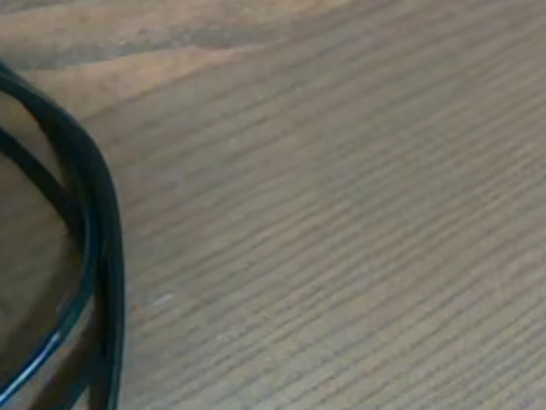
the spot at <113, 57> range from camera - 21 cm
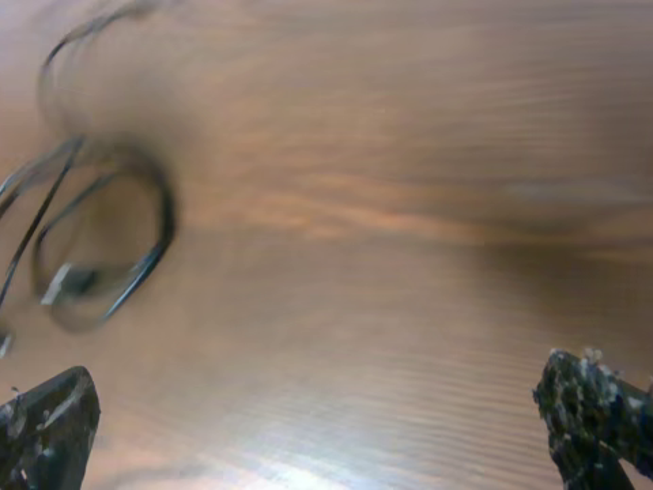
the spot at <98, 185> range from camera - 40 cm
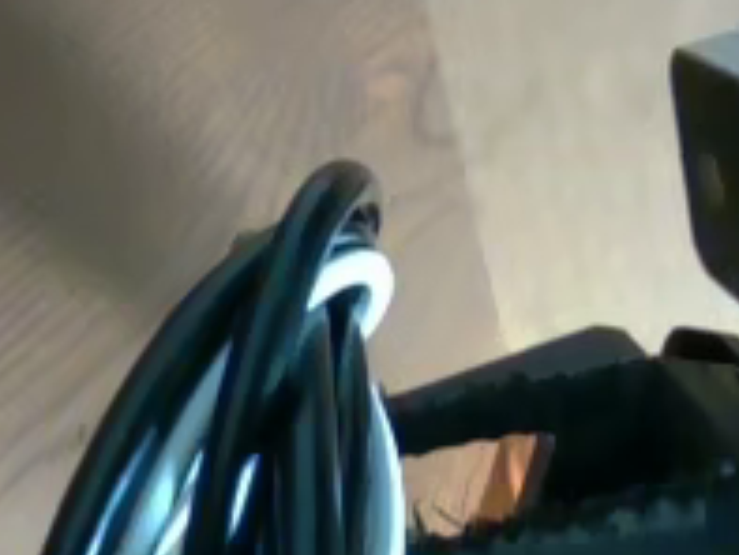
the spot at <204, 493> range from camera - 8 cm
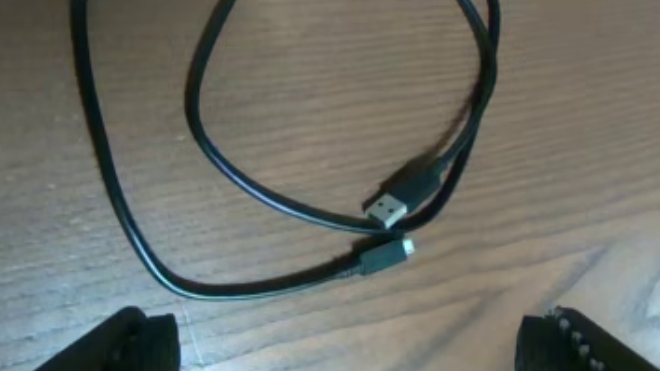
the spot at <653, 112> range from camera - 35 cm
